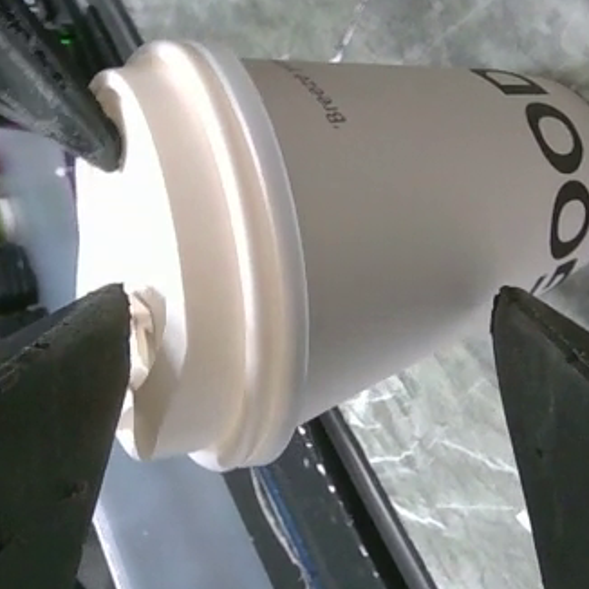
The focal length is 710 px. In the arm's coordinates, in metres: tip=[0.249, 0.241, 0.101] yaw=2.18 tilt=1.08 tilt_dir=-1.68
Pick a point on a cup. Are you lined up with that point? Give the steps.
Cup: pixel (315, 224)
Where the gripper would land if it went straight down: (582, 233)
Offset right in the image ≈ 0.022 m (as if seen from straight overhead; perspective puts the point's pixel left of the landing spot)
Offset up in the image ≈ 0.024 m
Image right, in the arm's axes = (cos(yaw), sin(yaw)) = (cos(2.18), sin(2.18)) = (-0.572, 0.820)
Image up, in the arm's axes = (-sin(yaw), cos(yaw)) = (-0.820, -0.572)
Move = offset right × image right + offset up × image up = 0.022 × (-0.572, 0.820) + 0.024 × (-0.820, -0.572) = (-0.032, 0.004) m
Target = tip + move = (0.249, 0.241) + (-0.032, 0.004) = (0.217, 0.245) m
Distance to move = √((-0.032)² + 0.004²) = 0.032 m
Lined up (within 0.02 m)? 0.032 ≥ 0.02, so no
